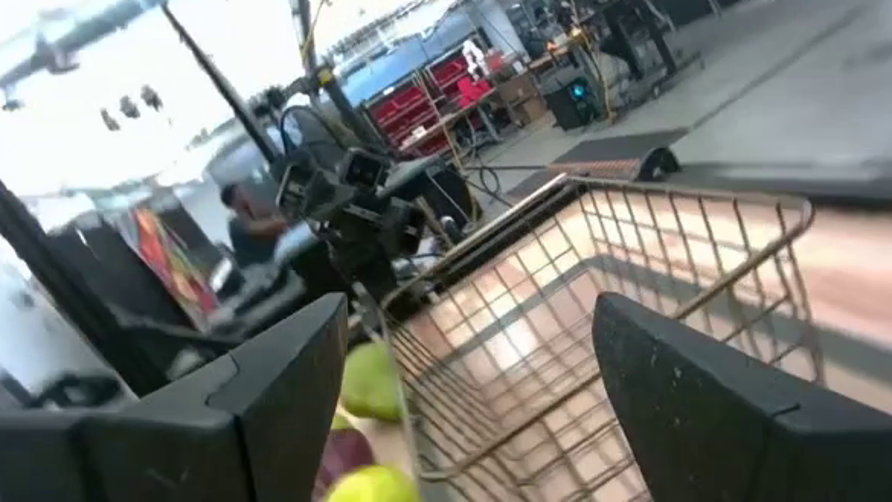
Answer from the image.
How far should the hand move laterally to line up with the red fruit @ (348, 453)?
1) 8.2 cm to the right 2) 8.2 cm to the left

2

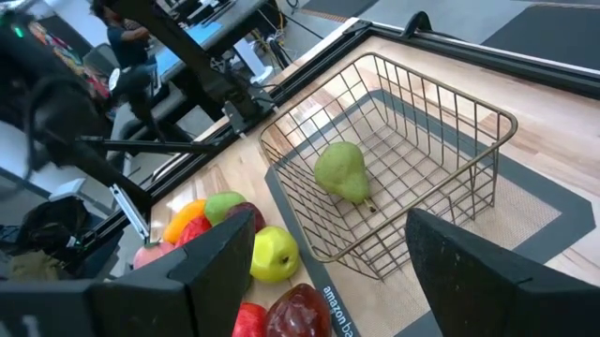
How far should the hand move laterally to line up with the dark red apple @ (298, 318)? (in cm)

1.9 cm to the left

